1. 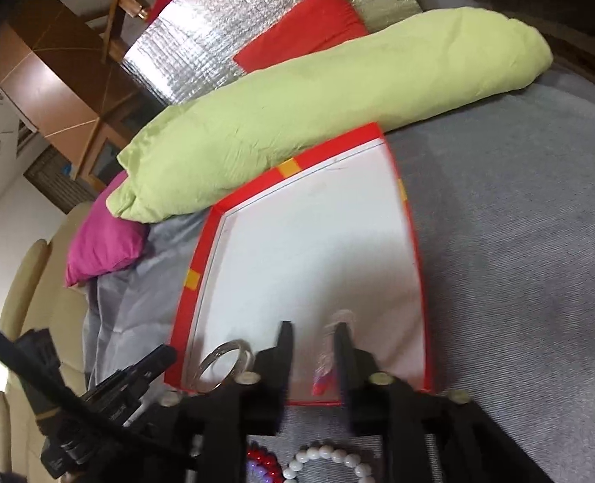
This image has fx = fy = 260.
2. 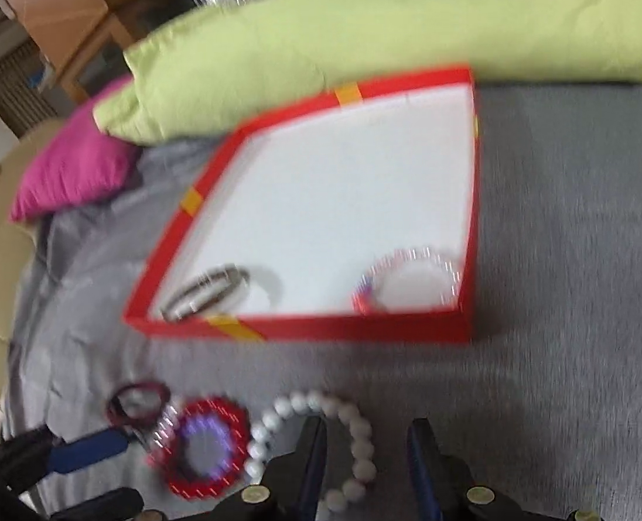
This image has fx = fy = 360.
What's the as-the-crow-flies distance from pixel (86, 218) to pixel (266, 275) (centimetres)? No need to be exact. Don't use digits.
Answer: Sixty-seven centimetres.
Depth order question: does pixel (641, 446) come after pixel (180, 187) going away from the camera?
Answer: No.
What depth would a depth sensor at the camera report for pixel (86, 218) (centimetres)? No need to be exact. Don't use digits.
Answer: Sixty-eight centimetres.
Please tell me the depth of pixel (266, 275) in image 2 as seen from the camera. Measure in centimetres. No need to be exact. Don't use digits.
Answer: Twenty-four centimetres.
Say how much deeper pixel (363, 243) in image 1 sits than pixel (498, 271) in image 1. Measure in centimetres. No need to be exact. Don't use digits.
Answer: Seven centimetres.
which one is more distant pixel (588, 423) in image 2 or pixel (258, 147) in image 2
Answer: Pixel (258, 147) in image 2.
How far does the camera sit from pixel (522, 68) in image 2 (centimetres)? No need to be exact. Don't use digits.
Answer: Twenty-six centimetres.
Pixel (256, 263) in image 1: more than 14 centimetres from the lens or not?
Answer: Yes.
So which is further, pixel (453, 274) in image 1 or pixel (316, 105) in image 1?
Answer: Pixel (316, 105) in image 1.
